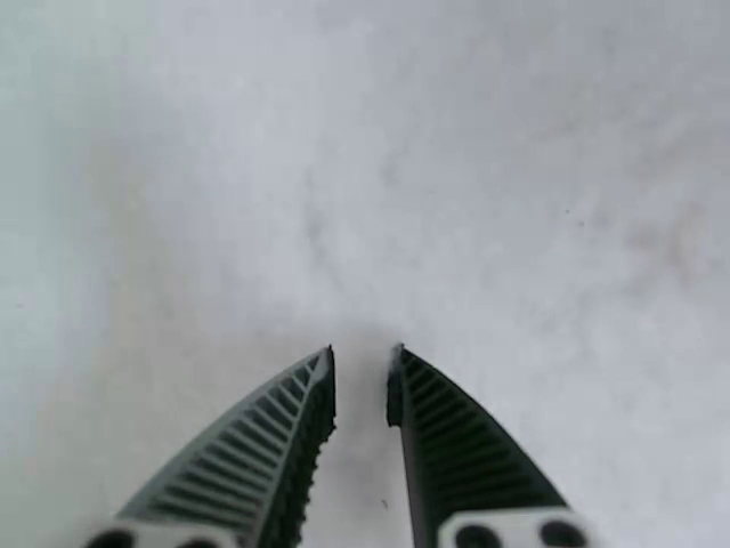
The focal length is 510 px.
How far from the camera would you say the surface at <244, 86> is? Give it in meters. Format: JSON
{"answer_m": 0.142}
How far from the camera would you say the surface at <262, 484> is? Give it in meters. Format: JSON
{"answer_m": 0.088}
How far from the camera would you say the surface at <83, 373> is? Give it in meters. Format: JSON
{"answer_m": 0.157}
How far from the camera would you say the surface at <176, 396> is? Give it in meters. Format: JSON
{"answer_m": 0.149}
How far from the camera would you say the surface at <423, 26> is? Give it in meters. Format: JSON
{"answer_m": 0.130}
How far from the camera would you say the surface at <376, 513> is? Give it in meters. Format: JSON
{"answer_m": 0.134}
